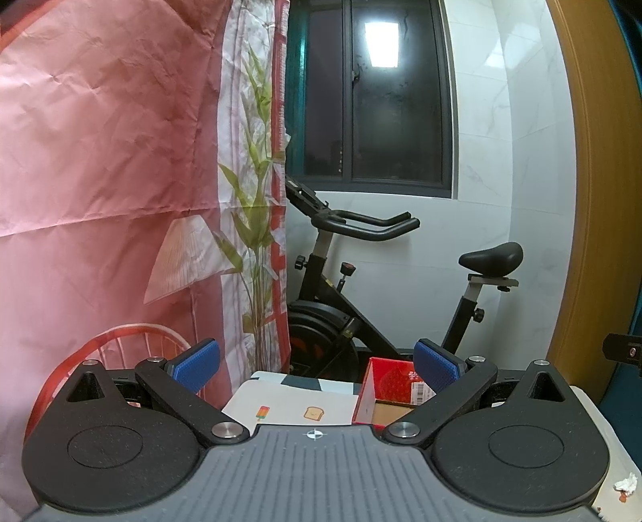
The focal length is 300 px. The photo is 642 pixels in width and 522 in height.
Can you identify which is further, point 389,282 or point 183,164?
point 389,282

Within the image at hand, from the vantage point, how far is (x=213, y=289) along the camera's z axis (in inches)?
22.60

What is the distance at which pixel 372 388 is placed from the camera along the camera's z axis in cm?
63.5

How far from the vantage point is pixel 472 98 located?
1.04 metres

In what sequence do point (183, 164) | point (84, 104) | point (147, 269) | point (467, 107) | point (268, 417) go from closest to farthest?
point (84, 104) → point (147, 269) → point (183, 164) → point (268, 417) → point (467, 107)

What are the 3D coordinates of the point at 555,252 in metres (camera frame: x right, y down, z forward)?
(0.765, -0.055, 0.734)

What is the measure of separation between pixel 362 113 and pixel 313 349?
1125 mm

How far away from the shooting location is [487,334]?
1.26m

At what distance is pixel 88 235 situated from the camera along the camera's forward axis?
27.6 cm

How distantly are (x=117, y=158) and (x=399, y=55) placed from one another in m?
1.47

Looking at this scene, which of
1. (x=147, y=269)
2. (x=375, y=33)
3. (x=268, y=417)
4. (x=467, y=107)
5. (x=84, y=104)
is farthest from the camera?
(x=375, y=33)

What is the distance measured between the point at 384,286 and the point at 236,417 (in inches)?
36.21

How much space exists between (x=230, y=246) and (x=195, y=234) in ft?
0.46

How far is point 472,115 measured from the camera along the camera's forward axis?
41.77 inches

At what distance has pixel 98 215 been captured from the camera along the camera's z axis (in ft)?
0.95

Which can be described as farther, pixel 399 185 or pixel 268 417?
pixel 399 185

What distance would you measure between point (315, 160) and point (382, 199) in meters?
0.44

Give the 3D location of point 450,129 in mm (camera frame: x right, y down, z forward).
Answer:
(636, -664, 1208)

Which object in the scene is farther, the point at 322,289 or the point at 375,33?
the point at 375,33

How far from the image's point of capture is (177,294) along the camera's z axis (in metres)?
0.46

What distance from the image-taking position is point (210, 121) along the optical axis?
1.625 ft

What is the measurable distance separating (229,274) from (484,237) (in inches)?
42.94

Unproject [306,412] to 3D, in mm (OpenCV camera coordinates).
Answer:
(-23, 325, 631)
